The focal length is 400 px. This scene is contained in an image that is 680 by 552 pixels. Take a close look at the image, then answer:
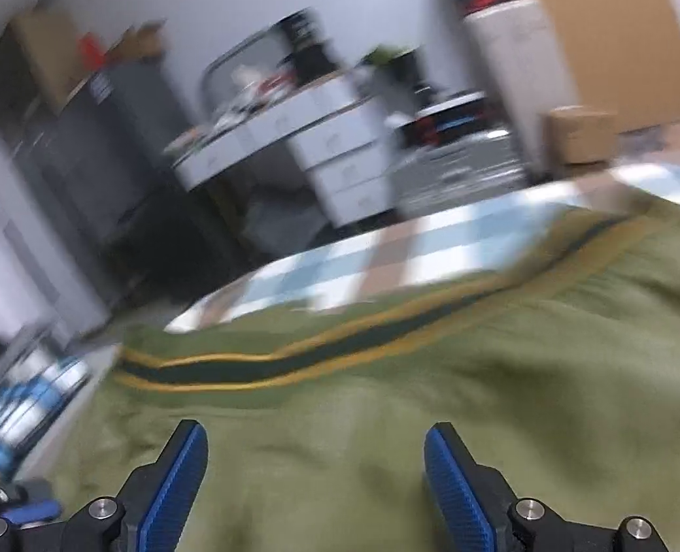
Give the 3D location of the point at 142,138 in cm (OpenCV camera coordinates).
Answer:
(-89.9, -65.7, 163.5)

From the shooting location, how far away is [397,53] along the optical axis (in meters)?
1.403

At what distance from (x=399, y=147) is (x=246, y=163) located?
803 millimetres

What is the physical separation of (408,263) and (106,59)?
86.18 inches

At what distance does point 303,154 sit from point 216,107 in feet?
2.274

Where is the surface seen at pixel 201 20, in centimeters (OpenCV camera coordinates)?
(-65.7, -129.3, 163.5)

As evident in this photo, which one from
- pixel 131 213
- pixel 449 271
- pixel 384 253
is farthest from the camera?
pixel 131 213

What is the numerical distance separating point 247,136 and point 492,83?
3.189 ft

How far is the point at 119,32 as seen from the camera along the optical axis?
171.3 centimetres

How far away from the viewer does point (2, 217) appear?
6.620 feet

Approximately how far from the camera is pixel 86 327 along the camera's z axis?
236.6 centimetres

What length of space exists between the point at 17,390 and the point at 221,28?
1.866m

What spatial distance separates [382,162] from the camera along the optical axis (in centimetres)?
147.3

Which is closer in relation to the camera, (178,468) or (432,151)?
(178,468)

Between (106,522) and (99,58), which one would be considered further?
(99,58)

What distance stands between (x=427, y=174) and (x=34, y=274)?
253.6cm

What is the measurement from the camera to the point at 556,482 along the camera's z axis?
0.351 feet

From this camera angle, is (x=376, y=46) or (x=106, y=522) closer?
(x=106, y=522)

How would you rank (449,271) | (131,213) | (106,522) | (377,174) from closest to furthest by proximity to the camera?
(106,522), (449,271), (377,174), (131,213)

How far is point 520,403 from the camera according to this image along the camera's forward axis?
13.8 cm

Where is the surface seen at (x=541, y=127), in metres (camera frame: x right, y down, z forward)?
(0.680, -0.511, 1.175)

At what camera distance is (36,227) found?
6.868ft

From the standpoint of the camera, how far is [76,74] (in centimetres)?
169.8
